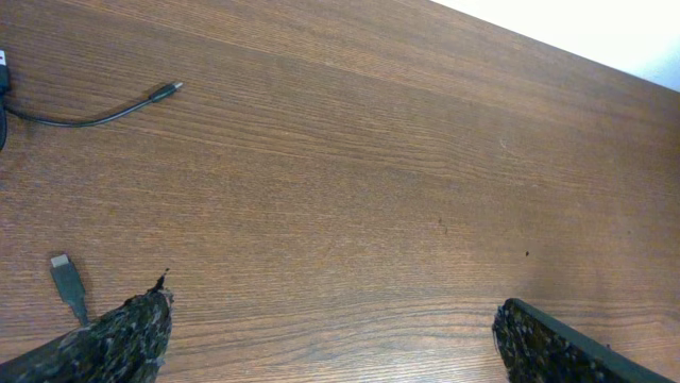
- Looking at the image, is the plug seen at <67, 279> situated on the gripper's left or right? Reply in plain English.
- The plug seen at <67, 279> is positioned to the gripper's left.
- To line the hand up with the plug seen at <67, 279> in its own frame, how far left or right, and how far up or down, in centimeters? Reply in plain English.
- In the gripper frame, pointing the fingers straight at the plug seen at <67, 279> calls for a shift of 17.5 cm to the left and 7.5 cm down.
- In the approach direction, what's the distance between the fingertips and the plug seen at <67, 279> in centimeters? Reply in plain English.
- Moving straight along its axis, the tool tip reaches the level of the plug seen at <67, 279> after 10.1 cm.
